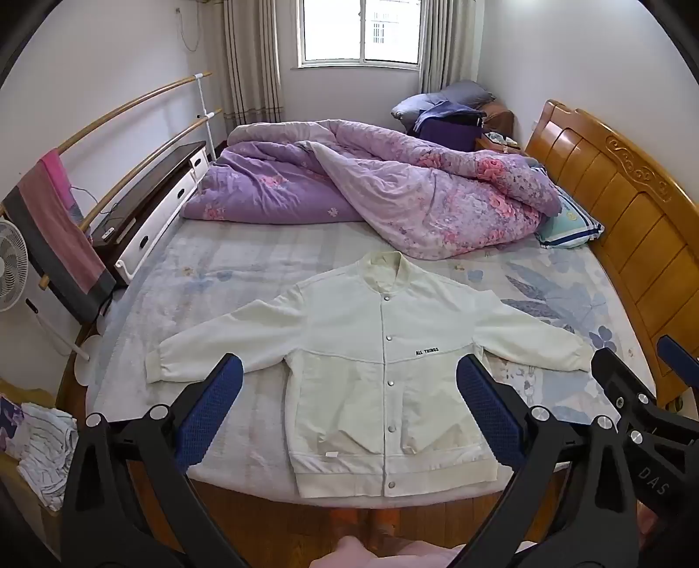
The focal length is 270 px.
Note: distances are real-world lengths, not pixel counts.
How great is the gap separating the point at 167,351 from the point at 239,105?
2921mm

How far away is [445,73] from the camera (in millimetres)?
2036

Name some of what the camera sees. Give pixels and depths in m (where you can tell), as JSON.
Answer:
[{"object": "crumpled purple floral quilt", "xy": [371, 192], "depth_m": 0.902}, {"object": "cream-white snap-button jacket", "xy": [371, 350], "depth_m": 0.637}, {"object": "wooden headboard", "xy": [612, 210]}]

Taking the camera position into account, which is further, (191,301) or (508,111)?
(508,111)

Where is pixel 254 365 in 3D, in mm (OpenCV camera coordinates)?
(-233, 202, 601)

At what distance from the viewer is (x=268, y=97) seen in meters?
2.331

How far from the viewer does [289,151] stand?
1.099 metres

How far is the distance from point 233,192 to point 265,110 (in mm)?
2220

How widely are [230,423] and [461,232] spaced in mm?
867

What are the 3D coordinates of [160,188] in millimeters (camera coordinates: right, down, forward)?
(-1395, -688, 1512)

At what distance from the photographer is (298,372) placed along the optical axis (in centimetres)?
58.8

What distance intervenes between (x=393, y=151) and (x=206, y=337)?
1.063 m

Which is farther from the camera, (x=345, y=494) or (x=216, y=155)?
(x=216, y=155)

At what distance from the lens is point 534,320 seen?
681 mm

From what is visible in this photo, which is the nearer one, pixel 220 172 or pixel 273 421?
pixel 273 421

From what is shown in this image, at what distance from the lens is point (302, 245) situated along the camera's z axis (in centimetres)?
88.9

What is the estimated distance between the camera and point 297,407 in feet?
1.757

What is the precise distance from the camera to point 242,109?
2413mm
